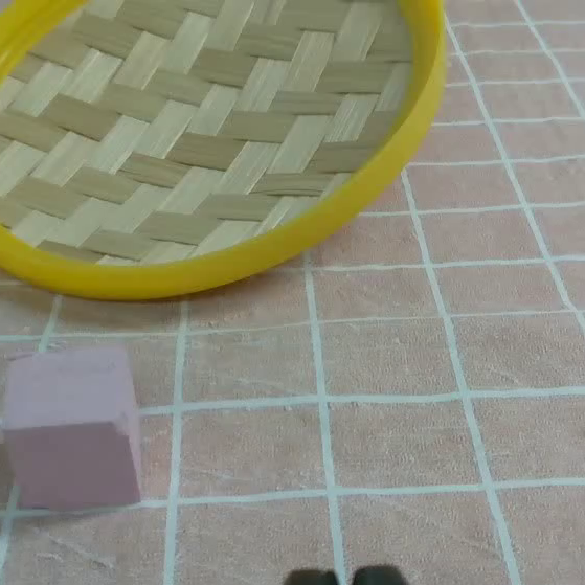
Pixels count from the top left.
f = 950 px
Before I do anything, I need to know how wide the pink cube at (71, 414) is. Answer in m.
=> 0.037 m or so.
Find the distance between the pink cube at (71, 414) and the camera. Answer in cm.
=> Approximately 26.5 cm.
